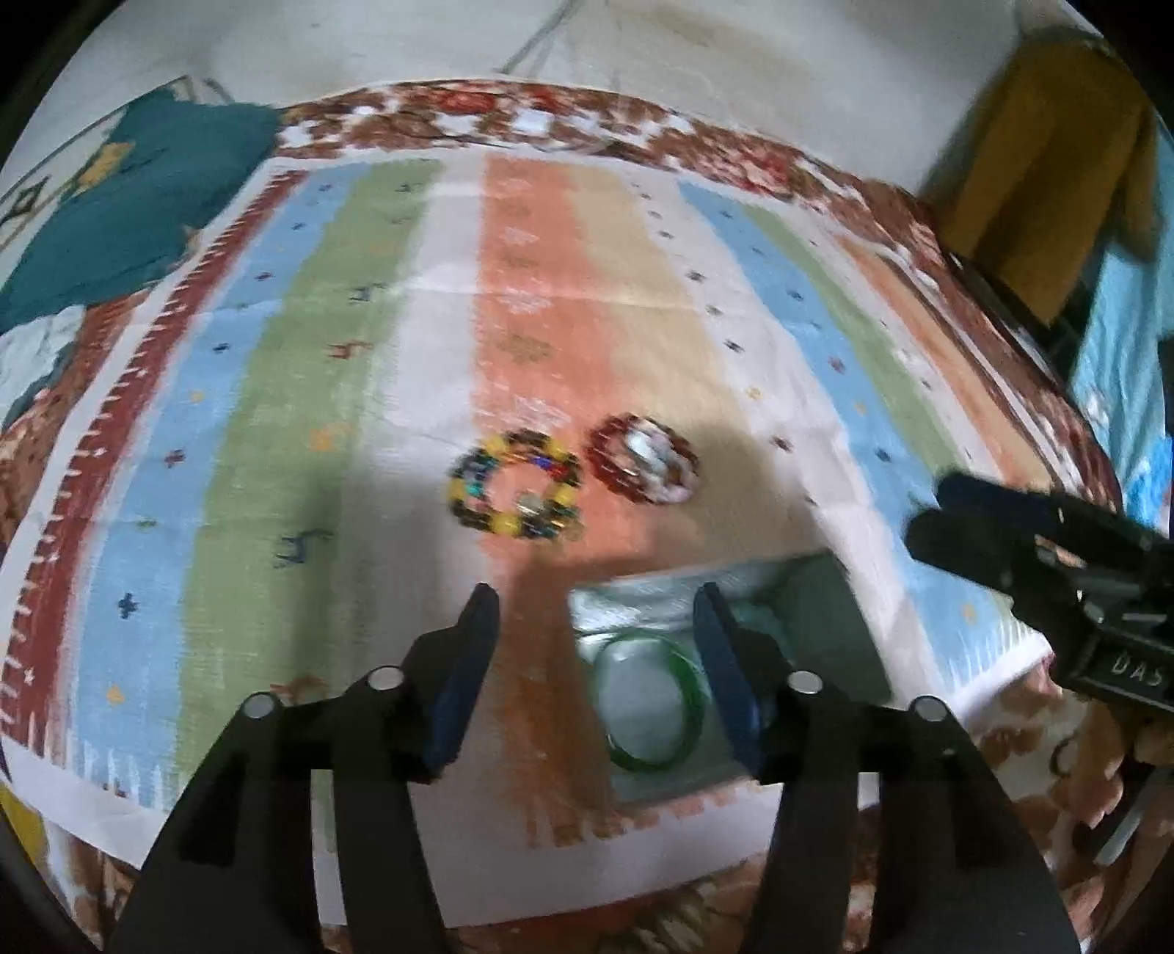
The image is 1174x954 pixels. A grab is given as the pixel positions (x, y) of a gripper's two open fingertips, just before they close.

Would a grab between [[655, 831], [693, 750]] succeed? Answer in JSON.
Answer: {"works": true}

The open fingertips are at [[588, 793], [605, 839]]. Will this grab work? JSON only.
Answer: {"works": false, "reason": "misses"}

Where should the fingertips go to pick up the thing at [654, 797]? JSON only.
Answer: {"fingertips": [[666, 765], [681, 815]]}

